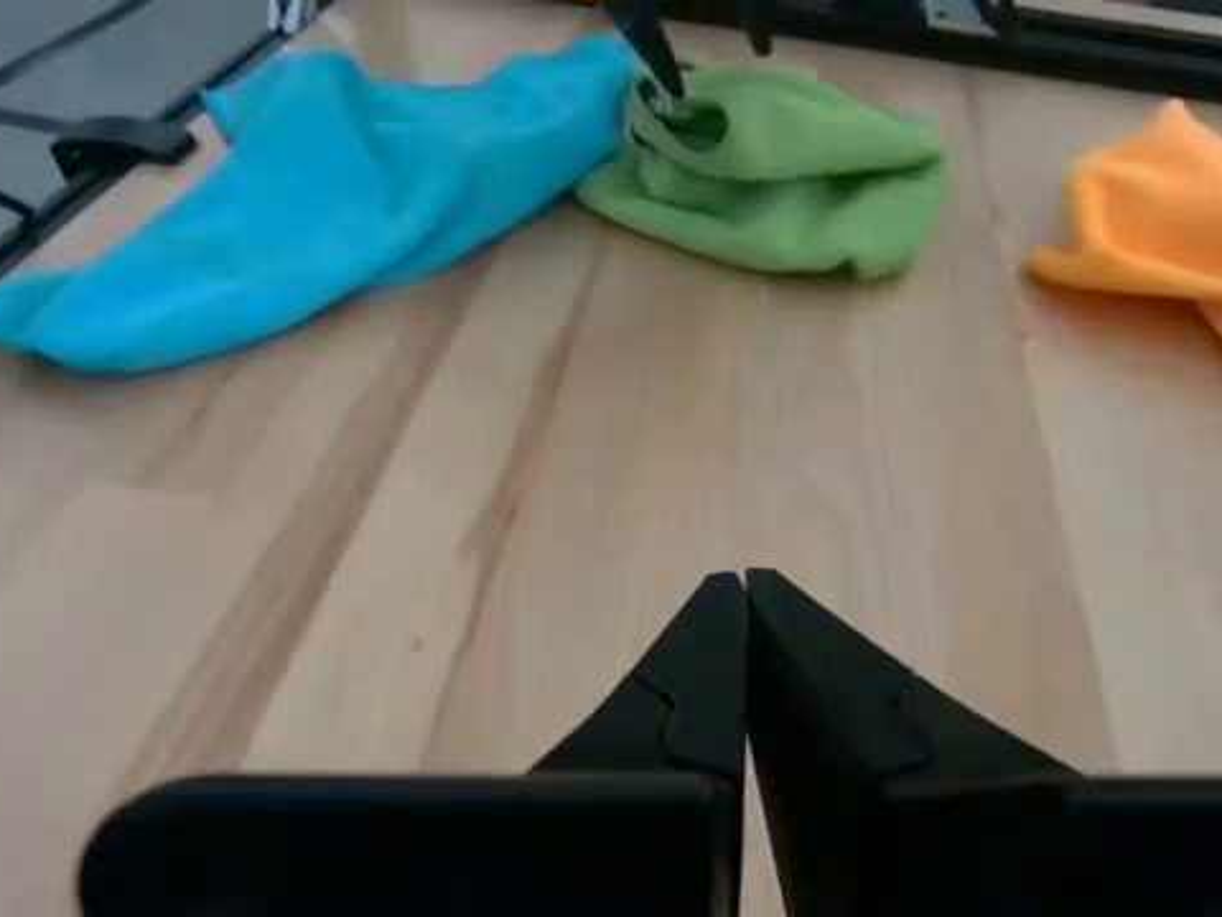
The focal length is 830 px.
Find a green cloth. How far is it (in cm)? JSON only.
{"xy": [782, 179], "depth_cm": 35.8}
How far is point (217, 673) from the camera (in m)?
0.23
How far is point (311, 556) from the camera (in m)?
0.25
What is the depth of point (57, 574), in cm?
24.1
